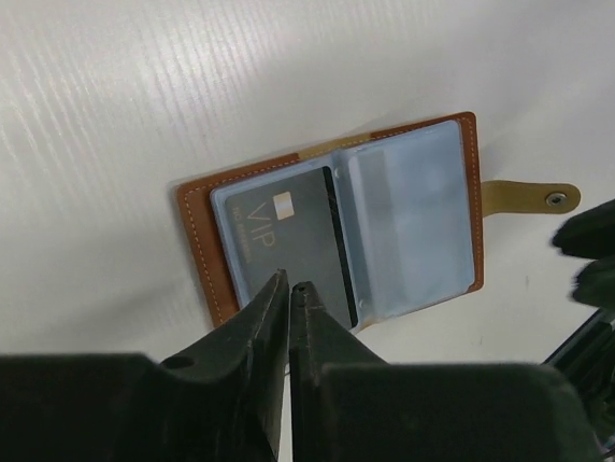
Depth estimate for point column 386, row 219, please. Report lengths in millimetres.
219 millimeters
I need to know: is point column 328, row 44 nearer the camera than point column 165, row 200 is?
nope
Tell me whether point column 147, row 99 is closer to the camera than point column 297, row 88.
yep
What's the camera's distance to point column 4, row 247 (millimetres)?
142 millimeters
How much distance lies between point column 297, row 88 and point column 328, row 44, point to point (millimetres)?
27 millimeters
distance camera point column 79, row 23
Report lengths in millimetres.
144 millimeters
